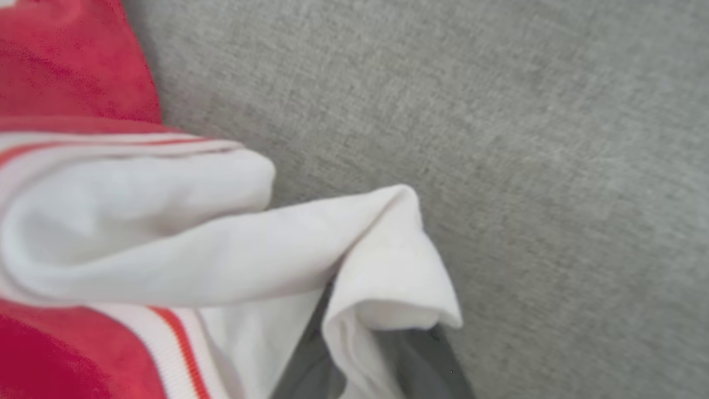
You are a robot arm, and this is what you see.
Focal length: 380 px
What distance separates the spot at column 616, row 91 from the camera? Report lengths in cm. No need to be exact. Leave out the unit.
8

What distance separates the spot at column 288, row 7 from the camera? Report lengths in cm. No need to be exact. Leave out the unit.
10

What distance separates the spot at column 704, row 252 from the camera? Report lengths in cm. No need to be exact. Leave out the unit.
8

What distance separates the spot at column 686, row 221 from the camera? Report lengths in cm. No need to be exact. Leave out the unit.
8

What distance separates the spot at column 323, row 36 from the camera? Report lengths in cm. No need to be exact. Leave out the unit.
9

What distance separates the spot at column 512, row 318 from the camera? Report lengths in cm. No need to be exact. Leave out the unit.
9

